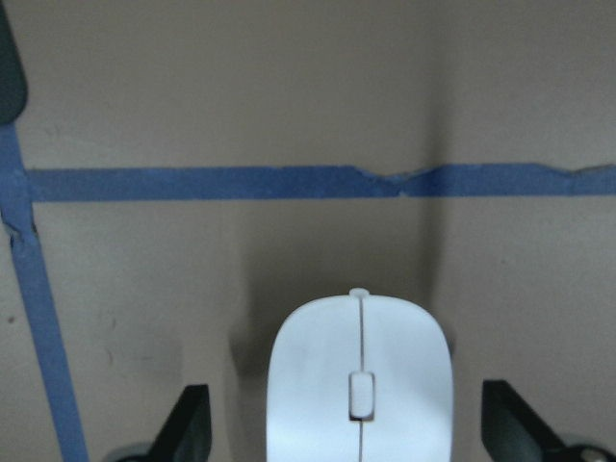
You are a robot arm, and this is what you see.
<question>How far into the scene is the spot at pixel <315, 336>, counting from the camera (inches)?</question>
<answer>roughly 5.2 inches</answer>
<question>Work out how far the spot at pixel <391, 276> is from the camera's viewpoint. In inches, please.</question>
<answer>roughly 5.6 inches</answer>
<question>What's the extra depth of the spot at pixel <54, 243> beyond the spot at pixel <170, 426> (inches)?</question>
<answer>roughly 0.8 inches</answer>
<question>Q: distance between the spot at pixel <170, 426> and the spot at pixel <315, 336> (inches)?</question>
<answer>roughly 1.8 inches</answer>
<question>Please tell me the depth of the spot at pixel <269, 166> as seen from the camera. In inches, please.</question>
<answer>roughly 5.2 inches</answer>
